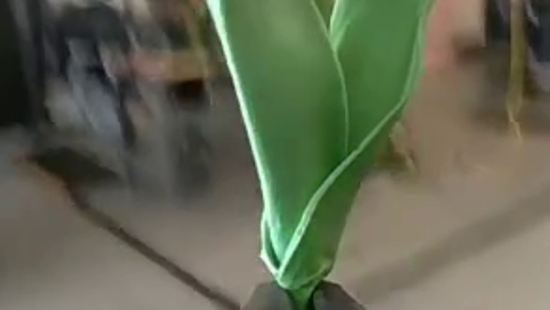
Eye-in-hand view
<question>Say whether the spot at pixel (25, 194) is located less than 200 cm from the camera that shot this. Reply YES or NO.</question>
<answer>NO</answer>
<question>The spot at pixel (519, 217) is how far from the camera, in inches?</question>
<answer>Depth: 131.0 in.</answer>
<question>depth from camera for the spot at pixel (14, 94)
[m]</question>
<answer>The depth is 4.480 m.</answer>
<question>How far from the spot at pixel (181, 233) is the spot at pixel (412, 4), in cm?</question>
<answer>I'd say 328.0 cm.</answer>
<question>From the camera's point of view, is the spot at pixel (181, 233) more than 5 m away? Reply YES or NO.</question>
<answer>NO</answer>
